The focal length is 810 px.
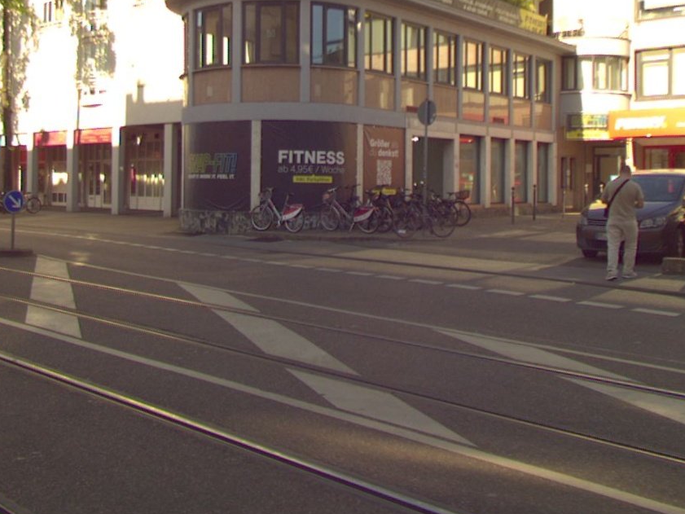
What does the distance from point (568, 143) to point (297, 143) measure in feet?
47.9

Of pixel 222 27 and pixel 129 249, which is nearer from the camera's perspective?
pixel 129 249

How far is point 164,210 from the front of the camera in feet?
114

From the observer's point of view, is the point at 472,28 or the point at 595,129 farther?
the point at 595,129

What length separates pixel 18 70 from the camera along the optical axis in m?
36.3

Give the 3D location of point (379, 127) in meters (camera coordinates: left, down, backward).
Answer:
(-1.00, -3.52, -22.54)

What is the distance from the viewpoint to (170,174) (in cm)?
2990

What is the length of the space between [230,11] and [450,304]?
12.7 metres

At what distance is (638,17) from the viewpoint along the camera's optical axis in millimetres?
32088

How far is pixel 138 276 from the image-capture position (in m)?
13.4

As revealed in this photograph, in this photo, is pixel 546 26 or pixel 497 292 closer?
pixel 497 292

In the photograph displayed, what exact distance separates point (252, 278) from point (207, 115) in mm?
9054

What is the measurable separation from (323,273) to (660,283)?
5.39 meters

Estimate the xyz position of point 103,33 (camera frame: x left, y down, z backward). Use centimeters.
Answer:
(991, -894, -3229)

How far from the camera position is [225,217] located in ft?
69.5

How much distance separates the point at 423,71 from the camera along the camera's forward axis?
24325 mm

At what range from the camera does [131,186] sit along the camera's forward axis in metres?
36.3

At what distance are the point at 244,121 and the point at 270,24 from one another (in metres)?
4.66

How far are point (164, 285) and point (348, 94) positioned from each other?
10.7 meters

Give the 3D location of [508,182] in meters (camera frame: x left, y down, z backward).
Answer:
(-5.75, -2.57, -28.77)

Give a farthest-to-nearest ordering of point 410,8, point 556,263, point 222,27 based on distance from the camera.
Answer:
point 222,27 → point 410,8 → point 556,263

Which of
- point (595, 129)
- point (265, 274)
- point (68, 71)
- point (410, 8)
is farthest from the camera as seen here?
point (68, 71)

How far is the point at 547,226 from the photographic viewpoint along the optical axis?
2580 cm
